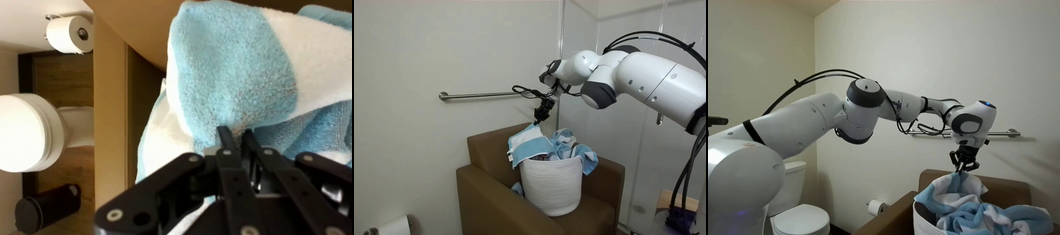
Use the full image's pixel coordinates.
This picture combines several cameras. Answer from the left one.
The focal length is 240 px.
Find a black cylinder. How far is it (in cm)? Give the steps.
Location: (51, 207)
Endpoints: (41, 192), (55, 222)
Apparent size = √((55 - 41)² + (222 - 192)²) = 33 px
True size ≈ 19.0 cm
Depth = focal length · true size / apparent size = 240 · 19.0 / 33 = 138.2 cm
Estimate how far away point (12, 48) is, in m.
1.41
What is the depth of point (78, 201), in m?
1.54
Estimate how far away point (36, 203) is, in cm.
132.3
